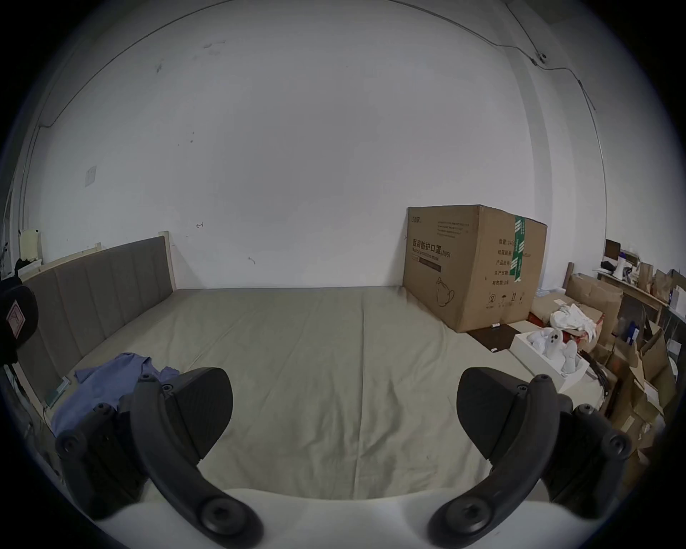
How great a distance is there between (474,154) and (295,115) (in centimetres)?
120.5

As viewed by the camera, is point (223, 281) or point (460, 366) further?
point (223, 281)

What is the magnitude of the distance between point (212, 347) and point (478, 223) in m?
0.995

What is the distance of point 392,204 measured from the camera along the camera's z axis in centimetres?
112.4

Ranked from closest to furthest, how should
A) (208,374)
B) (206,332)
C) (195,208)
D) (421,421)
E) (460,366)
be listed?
(208,374), (421,421), (460,366), (206,332), (195,208)

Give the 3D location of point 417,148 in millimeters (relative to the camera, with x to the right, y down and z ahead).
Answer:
(457, -774, 1032)

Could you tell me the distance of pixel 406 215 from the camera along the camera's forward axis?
1.155 metres

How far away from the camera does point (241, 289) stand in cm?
108.6

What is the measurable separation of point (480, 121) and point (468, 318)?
1.446 meters

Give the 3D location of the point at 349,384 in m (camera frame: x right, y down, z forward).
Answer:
(0.018, 0.275, 0.463)

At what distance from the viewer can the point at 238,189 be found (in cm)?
97.7

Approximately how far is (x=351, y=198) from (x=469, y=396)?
1124 mm

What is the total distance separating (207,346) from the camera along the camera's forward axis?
1.802ft

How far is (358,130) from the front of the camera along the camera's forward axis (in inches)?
38.23

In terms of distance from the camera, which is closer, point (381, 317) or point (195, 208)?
point (381, 317)

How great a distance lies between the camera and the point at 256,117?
0.868 meters

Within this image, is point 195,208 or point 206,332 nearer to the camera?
point 206,332

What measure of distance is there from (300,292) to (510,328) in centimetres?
107.2

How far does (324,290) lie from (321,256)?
0.194 meters

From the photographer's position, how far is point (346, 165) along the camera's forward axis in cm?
102.6

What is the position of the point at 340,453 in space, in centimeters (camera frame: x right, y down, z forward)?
(-0.4, 32.8, 27.9)

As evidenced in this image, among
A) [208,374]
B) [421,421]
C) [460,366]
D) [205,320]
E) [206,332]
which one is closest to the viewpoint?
[208,374]

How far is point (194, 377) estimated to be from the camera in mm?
60
